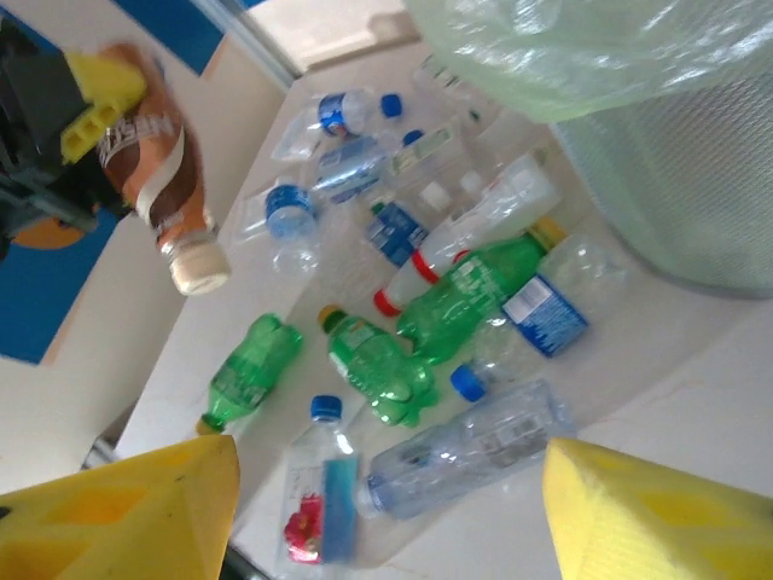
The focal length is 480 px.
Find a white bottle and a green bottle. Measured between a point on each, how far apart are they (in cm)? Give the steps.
White bottle: pixel (522, 193), depth ≈ 40.2 cm
Green bottle: pixel (393, 380), depth ≈ 40.8 cm
Difference in the image plane ≈ 19.3 cm
Depth difference = 40.8 − 40.2 = 0.6 cm
Total distance = √(difference in the image plane² + depth difference²) = √(19.3² + 0.6²) = 19.3 cm
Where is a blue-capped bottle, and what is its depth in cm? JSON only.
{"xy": [318, 506], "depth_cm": 39.1}
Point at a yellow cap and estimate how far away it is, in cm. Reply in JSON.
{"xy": [548, 235], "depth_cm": 39.0}
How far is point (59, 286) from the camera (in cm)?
68.0
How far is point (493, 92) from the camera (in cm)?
21.9
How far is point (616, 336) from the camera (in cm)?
36.3
